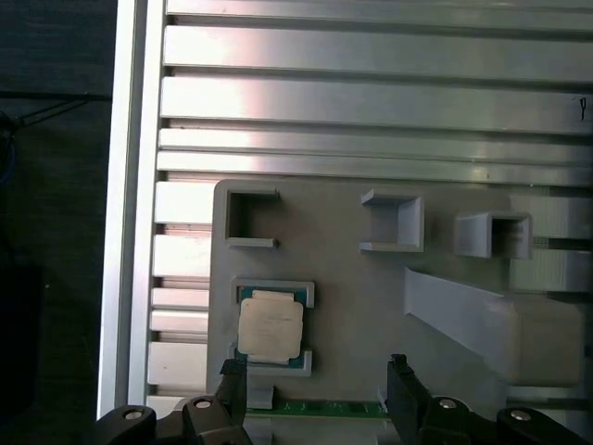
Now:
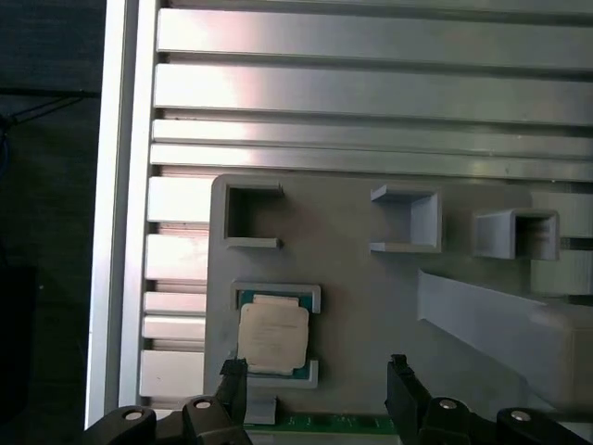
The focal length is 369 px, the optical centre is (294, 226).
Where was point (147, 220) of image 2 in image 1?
[155, 221]
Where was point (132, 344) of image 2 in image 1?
[141, 338]
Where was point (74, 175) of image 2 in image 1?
[79, 176]
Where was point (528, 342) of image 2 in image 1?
[486, 328]
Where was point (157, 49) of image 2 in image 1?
[163, 63]
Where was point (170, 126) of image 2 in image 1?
[175, 135]
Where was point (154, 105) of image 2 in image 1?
[160, 115]
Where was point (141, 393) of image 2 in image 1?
[149, 381]
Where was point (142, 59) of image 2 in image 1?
[149, 73]
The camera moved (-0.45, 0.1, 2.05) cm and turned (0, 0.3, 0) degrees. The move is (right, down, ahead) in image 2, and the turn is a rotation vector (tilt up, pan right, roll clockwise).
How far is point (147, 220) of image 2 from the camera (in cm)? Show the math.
Match in image 1: (155, 221)
Lens distortion: small
Without the rotation = (155, 221) rotated by (0, -0.3, 0) degrees = (153, 221)
Parallax in x = 153 - 147 = 6 px, too small to triangulate
Depth ≈ 25.6 cm
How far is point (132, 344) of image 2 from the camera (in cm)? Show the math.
Match in image 1: (141, 338)
Lens distortion: small
Without the rotation = (141, 338) rotated by (0, -0.3, 0) degrees = (139, 338)
Parallax in x = 139 - 132 = 7 px, too small to triangulate
Depth ≈ 25.2 cm
